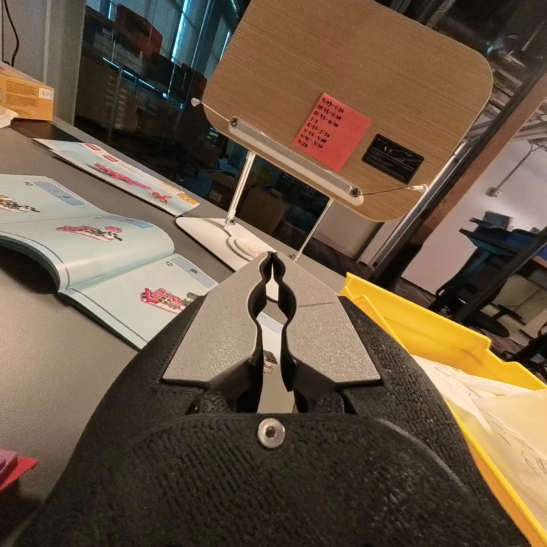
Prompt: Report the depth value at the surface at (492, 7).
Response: 2.163 metres.

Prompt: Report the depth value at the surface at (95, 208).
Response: 0.285 metres.

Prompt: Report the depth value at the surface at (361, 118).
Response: 0.308 metres.

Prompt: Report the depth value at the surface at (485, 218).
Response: 1.957 metres.

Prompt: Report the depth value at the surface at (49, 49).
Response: 2.241 metres.

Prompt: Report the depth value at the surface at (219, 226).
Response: 0.429 metres.

